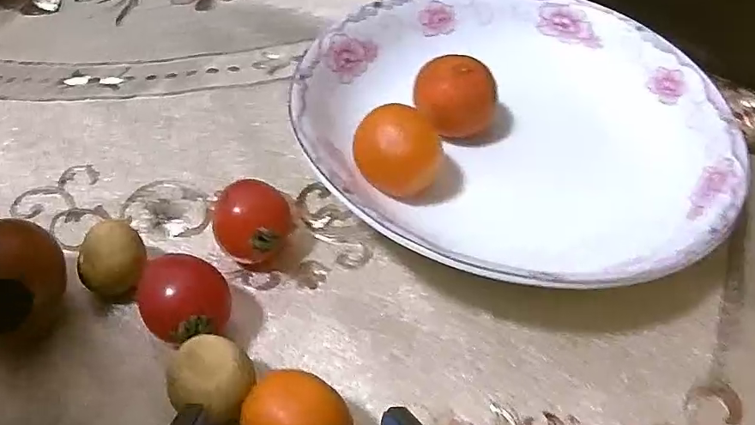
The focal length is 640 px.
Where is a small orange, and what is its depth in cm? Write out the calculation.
Position in the image: (454, 88)
Edge pixels: (413, 96), (497, 96)
Size in the image = 497 − 413 = 84 px
True size ≈ 3.3 cm
Depth = focal length × true size / size in the image = 640 × 3.3 / 84 = 25.1 cm
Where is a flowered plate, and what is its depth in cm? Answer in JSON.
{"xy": [606, 174], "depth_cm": 23.0}
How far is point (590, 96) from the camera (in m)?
0.257
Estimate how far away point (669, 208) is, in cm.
21.0
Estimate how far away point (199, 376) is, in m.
0.176
